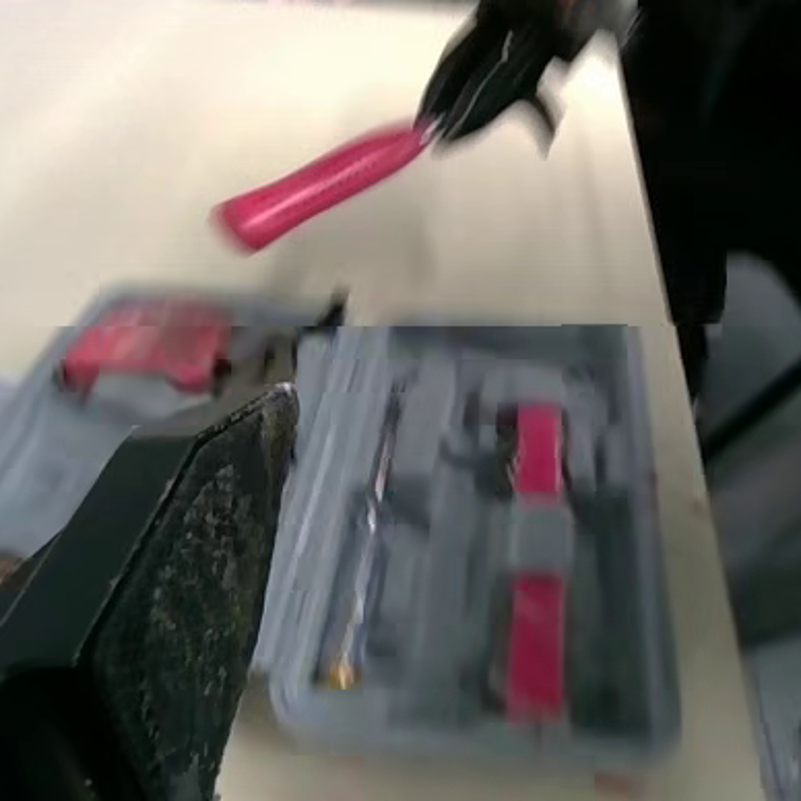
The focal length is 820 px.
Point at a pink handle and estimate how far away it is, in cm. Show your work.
Position in the image: (263, 213)
Edges: (314, 161), (336, 206)
Size in the image = √((336 - 314)² + (206 - 161)²) = 50 px
True size ≈ 1.8 cm
Depth = focal length × true size / size in the image = 820 × 1.8 / 50 = 29.5 cm
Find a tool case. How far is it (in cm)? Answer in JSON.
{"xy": [469, 605], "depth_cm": 26.2}
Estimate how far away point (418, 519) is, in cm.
28.5
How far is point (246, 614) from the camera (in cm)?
8.3
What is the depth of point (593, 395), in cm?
34.0
